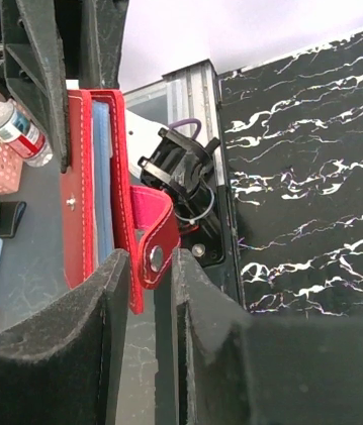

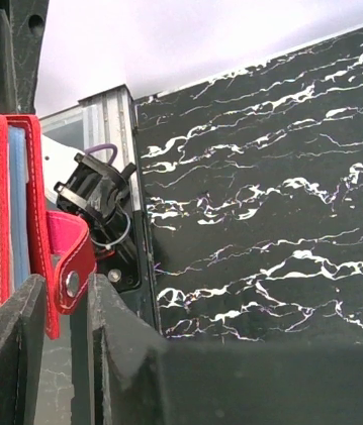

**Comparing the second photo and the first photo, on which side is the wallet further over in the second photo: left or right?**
Left.

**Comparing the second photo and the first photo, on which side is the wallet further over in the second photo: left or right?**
Left.

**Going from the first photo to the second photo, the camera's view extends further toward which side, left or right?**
Right.

